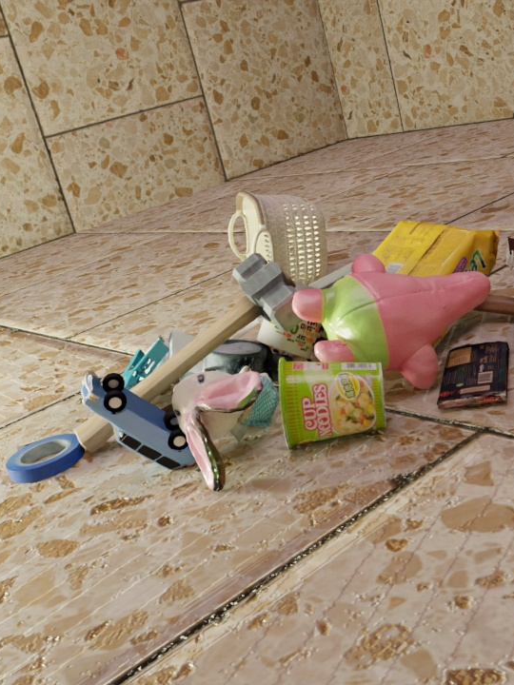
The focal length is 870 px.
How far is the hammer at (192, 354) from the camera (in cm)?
107.0
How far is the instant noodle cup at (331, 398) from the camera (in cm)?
93.1
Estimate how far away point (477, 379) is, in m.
0.982
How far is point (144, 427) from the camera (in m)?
0.920
